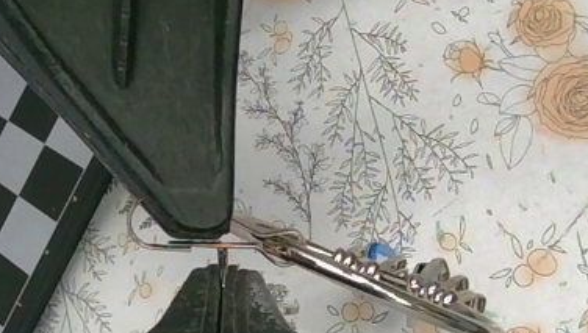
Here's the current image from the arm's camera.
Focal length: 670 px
I'm checking: the spot at pixel x=510, y=188 further than 20 cm from the camera? Yes.
is the spot at pixel x=138, y=252 closer than 50 cm to the camera Yes.
Estimate how far from the lens the spot at pixel x=163, y=147 is. (Unit: cm) Roughly is fine. 13 cm.
What's the z-distance of the spot at pixel x=299, y=230 from the camera in cm? Roughly is fine. 35 cm.
Estimate the distance between the camera and the spot at pixel x=537, y=32. (Unit: cm) Roughly is fine. 33 cm.
What's the distance from my viewpoint to the spot at pixel x=366, y=83 in cm? Roughly is fine. 36 cm.
